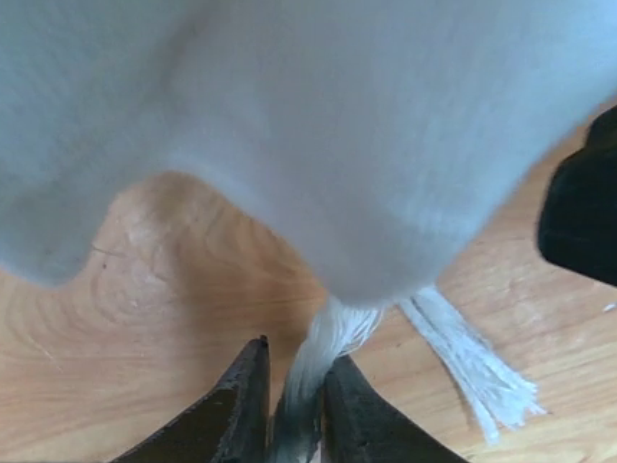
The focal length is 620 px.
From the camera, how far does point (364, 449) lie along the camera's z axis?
8.3 centimetres

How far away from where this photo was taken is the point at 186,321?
15.2cm

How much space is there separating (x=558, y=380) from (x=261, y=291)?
0.267 ft

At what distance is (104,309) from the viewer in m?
0.151

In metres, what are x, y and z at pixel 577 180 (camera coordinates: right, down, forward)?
(0.030, -0.006, 0.069)

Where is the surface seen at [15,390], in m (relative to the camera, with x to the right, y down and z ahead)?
(-0.074, 0.040, 0.152)

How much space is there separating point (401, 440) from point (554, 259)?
3.3cm

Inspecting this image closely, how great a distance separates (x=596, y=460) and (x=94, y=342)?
0.446 ft

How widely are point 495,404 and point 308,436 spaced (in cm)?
5.0

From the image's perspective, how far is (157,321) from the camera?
0.498 feet

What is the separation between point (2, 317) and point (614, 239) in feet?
0.449

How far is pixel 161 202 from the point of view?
0.488 feet

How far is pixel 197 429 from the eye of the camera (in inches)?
3.51

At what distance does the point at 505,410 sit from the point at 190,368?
0.268ft

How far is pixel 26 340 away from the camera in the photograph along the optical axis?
15.0 centimetres

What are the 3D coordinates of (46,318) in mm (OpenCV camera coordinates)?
(-64, 21, 150)

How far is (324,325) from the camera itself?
148 millimetres

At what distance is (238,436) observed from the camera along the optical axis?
8.8 centimetres
